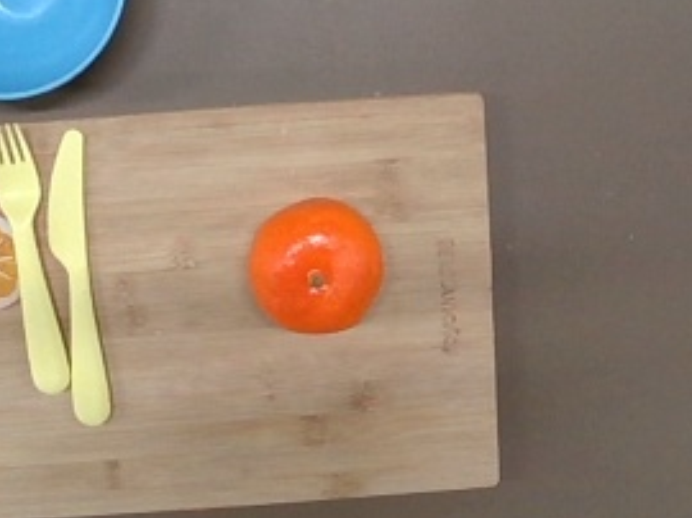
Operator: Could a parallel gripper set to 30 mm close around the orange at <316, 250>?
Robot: No.
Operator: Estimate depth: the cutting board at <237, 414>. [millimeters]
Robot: About 589 mm.
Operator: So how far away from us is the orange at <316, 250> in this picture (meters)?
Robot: About 0.522 m.
